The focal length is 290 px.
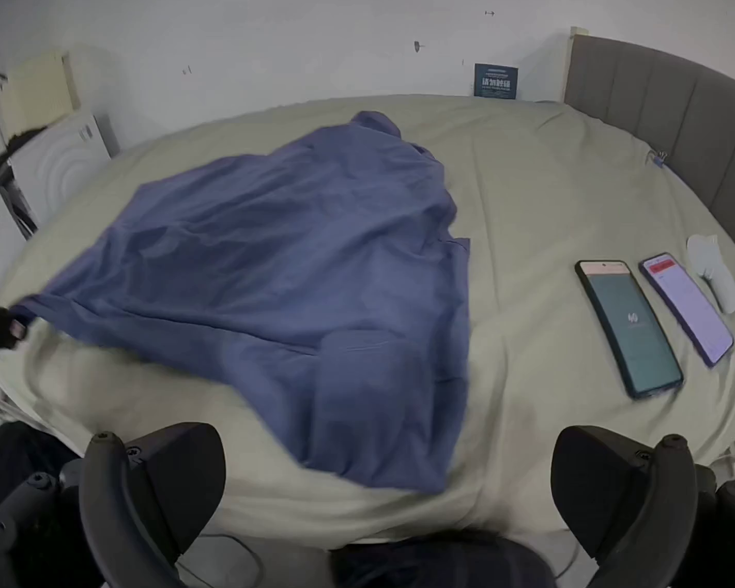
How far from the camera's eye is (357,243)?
11.55 inches

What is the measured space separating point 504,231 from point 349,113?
612 millimetres

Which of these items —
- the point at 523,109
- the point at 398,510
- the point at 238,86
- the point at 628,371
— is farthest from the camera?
the point at 238,86

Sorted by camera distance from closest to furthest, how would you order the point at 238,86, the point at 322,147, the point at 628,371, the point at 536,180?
the point at 628,371 < the point at 536,180 < the point at 322,147 < the point at 238,86

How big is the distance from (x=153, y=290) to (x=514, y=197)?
478mm

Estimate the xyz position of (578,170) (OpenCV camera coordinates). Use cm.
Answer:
(36.8, -21.8, 39.5)

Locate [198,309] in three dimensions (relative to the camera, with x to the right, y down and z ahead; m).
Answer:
(-0.168, 0.016, 0.263)

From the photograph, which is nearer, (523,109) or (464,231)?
(464,231)

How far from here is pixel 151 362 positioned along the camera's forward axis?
0.24m

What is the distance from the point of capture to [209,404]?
214 mm

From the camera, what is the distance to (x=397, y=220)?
30.5 cm

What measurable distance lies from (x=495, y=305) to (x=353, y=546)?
0.23 m

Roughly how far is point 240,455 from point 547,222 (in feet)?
1.34

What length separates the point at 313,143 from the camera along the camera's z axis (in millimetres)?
458

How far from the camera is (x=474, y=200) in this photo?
0.36 m

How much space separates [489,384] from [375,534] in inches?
5.37

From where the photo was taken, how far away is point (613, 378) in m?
0.18

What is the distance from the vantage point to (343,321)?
24.3 centimetres

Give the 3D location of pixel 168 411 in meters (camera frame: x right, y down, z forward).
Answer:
(-0.178, 0.103, 0.210)

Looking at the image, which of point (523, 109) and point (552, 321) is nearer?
point (552, 321)

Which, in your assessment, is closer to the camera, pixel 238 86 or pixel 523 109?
pixel 523 109

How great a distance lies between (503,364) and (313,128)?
0.67 meters

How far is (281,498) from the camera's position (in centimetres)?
16.7
